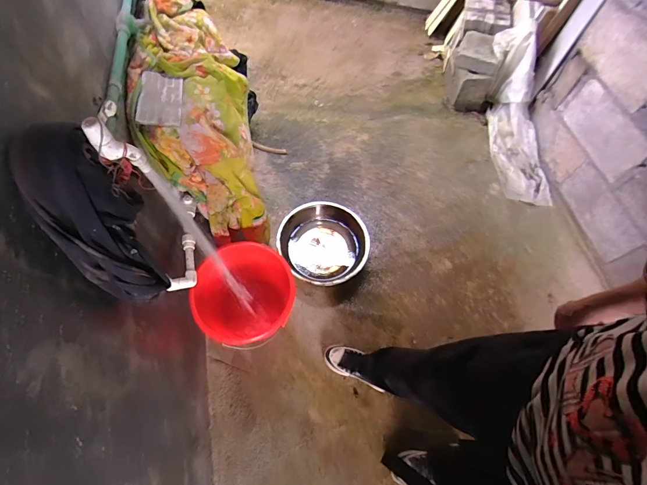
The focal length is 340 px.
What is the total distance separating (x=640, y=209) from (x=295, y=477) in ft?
4.70

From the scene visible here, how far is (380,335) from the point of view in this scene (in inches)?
49.45

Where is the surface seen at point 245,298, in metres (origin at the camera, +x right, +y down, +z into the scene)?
(-0.221, 0.158, 0.955)

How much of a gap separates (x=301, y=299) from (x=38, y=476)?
93.9cm

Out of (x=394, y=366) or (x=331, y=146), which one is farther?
(x=331, y=146)

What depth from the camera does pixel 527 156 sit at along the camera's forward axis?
156.8cm

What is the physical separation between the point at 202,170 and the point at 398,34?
1770 mm

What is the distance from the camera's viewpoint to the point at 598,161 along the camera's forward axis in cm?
126.5

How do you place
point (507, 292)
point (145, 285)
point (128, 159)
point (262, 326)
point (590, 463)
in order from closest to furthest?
point (590, 463)
point (128, 159)
point (145, 285)
point (262, 326)
point (507, 292)

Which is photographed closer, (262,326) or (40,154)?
(40,154)

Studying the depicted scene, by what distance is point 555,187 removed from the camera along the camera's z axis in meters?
1.52

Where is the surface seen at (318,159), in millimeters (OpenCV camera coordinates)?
(-24, -398, 1599)

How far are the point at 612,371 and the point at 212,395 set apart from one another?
117.5 centimetres

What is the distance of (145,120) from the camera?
821 millimetres

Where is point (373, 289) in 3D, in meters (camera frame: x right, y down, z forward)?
(0.196, 0.184, 1.321)

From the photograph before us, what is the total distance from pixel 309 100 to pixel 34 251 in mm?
1607

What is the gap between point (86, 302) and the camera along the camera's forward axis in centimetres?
54.4

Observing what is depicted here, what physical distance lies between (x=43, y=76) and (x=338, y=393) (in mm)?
1122

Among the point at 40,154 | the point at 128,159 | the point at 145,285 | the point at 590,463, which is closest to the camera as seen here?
the point at 590,463

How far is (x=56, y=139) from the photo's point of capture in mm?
413

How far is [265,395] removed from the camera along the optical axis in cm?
115.7

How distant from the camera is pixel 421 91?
72.59 inches

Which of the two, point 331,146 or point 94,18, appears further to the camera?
point 331,146
